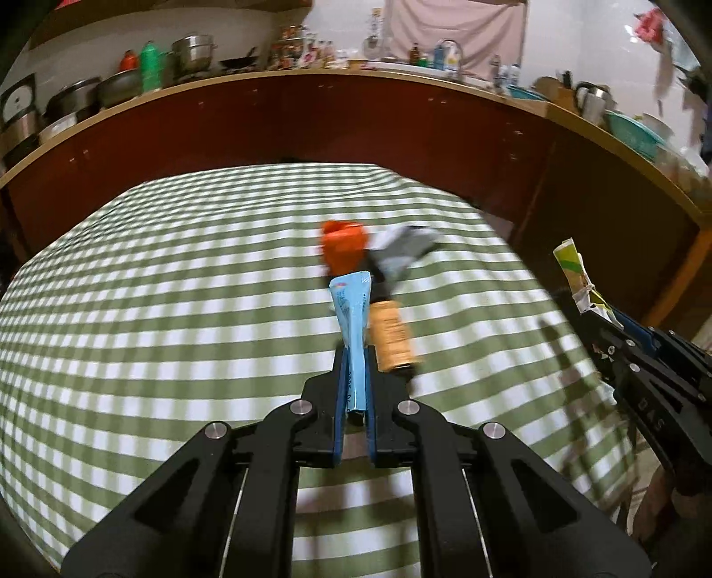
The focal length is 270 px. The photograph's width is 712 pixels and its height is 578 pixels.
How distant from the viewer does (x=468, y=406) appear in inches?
5.94

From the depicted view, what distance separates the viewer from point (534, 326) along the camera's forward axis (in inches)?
7.75

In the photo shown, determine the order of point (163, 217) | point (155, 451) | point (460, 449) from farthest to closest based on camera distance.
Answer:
point (163, 217), point (155, 451), point (460, 449)

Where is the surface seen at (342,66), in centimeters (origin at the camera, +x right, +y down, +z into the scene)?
(-10.9, -165.3, 156.3)

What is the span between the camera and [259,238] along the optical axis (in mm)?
261

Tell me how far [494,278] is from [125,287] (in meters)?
0.358

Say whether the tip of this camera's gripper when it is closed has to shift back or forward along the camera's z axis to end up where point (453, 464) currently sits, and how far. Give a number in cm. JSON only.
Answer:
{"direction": "back", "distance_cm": 7.7}

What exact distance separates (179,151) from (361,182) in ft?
3.893

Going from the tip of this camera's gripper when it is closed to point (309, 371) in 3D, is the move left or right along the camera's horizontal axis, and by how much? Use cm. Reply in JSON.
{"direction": "left", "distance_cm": 2.9}

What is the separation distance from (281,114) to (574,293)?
2027mm

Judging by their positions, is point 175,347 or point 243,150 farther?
point 243,150

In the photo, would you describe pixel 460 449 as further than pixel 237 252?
No

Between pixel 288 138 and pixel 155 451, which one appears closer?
pixel 155 451

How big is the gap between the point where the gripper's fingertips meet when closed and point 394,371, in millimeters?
32

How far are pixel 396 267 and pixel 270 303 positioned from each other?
0.103m

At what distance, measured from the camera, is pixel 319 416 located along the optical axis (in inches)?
2.98

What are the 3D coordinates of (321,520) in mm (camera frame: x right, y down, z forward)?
(-18, 119, 102)

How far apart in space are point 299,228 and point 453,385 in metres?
0.209

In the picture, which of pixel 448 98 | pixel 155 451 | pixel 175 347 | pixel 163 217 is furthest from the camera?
pixel 448 98

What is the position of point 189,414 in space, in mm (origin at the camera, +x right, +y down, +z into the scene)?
(-104, 79, 134)

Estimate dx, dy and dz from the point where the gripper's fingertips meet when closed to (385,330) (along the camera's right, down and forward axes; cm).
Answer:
(1.7, -0.8, 3.5)

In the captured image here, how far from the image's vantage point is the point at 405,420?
72mm

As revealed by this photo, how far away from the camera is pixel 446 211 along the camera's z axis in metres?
0.323

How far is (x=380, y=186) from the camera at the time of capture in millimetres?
375

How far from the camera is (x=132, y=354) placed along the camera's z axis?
15.4cm

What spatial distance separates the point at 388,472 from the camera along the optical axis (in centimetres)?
12.3

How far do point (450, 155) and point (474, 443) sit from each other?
1.742 m
